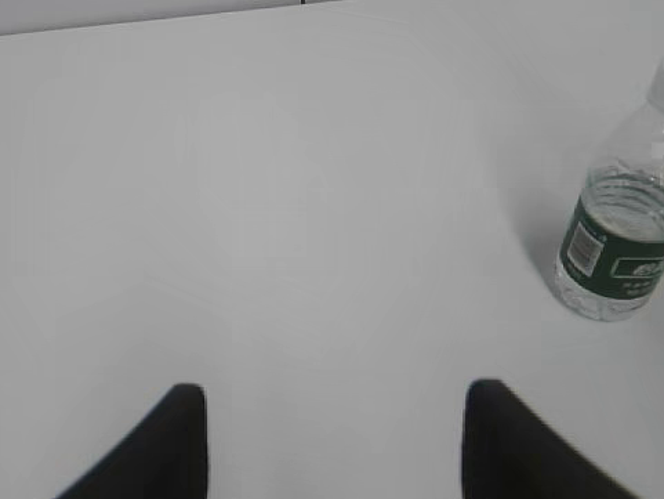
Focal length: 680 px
measured distance the spot at 453,390 to the bottle at pixel 631,213 ... 14.3 cm
range the spot at 75,371 to the spot at 243,307 ... 11.3 cm
depth of the bottle at pixel 631,213 ... 36.8 cm
depth gap the spot at 243,307 vs the spot at 646,474 ... 8.5 cm
measured distance the spot at 272,405 to the spot at 639,473 ... 20.7 cm
the spot at 351,281 distance from viewpoint ... 47.5 cm
